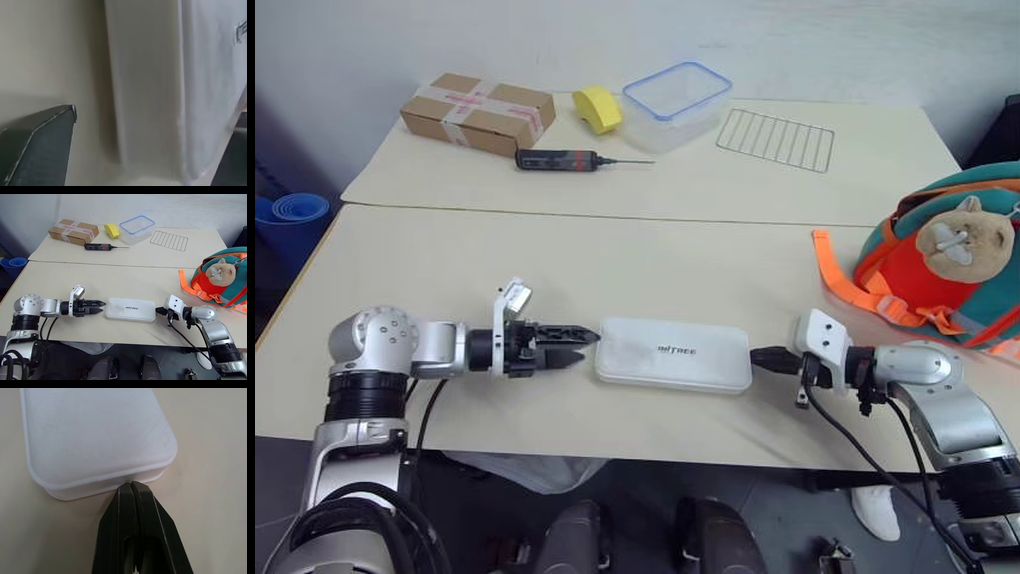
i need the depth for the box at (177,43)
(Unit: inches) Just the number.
4.1
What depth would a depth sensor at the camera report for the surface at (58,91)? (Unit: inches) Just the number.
4.1
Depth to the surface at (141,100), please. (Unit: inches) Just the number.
4.5
